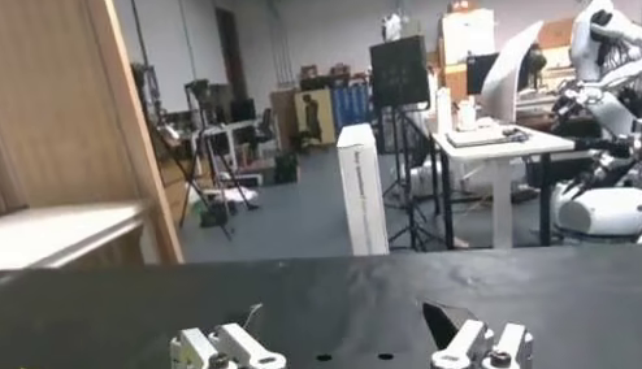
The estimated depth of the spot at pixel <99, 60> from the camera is 63 inches.
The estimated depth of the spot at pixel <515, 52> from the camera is 93 inches.
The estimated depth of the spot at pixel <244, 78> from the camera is 286 inches.
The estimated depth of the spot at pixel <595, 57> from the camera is 98 inches.
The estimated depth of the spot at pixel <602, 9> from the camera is 93 inches.
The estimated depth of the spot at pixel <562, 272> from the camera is 21 inches.
